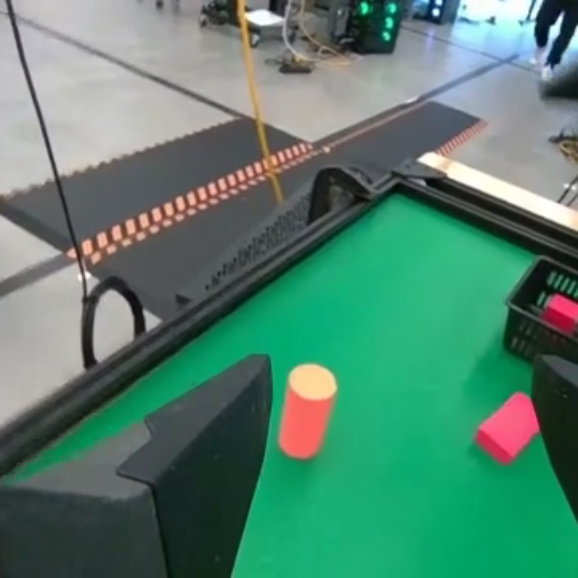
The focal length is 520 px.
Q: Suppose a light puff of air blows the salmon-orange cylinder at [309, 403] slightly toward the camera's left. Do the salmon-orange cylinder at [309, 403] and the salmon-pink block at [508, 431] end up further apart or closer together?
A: Further apart.
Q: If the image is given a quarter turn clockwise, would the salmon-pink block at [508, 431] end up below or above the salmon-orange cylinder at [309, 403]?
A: Below.
